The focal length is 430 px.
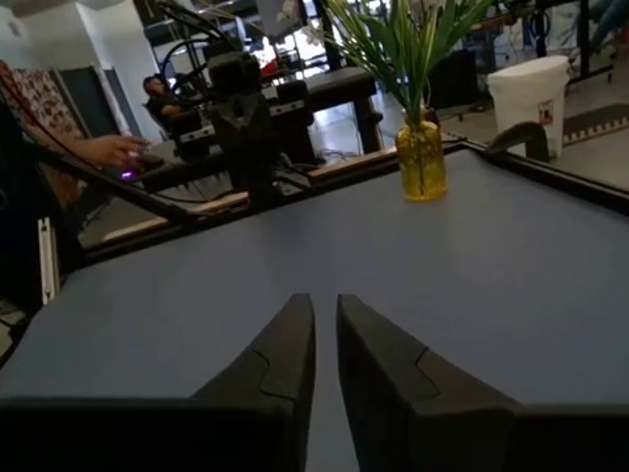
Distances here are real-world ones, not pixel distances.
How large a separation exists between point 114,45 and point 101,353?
18.452ft

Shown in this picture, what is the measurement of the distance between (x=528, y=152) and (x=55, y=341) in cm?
72.4

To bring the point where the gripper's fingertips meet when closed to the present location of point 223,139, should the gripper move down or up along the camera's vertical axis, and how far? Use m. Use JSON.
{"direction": "up", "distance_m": 0.146}

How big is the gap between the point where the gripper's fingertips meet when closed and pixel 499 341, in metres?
0.277

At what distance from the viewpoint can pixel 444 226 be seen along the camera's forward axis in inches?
21.19

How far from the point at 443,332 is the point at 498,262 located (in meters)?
0.118

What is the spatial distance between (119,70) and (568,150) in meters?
4.876

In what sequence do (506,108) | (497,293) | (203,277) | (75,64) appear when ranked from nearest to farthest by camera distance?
(497,293)
(203,277)
(506,108)
(75,64)

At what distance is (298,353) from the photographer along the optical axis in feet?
0.239

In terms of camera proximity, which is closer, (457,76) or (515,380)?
(515,380)

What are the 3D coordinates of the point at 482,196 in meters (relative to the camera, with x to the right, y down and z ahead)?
(0.227, -0.054, 0.592)

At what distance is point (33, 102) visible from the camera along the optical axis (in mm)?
3914

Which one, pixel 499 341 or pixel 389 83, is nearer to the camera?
pixel 499 341

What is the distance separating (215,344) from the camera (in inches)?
16.68

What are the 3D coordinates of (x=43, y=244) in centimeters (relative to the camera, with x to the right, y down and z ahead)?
(-44.2, 1.4, 66.3)

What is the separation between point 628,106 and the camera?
3283mm

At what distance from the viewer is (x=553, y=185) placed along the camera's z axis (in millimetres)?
560

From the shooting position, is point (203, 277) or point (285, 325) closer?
point (285, 325)

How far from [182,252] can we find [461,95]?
4.516 metres

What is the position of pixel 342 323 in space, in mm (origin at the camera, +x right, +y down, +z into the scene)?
(6, 19, 95)

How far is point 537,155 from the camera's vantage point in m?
0.679

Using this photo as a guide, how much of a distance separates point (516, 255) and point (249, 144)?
45.3cm

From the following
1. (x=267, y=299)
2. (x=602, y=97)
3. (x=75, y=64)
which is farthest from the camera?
(x=75, y=64)

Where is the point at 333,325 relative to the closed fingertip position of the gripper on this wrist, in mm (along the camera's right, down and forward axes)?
(14, 66, 297)

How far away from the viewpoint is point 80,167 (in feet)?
2.214

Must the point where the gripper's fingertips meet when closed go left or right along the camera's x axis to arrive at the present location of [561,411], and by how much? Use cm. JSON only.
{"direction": "right", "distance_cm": 1.7}

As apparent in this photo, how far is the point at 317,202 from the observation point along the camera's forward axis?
2.379 ft
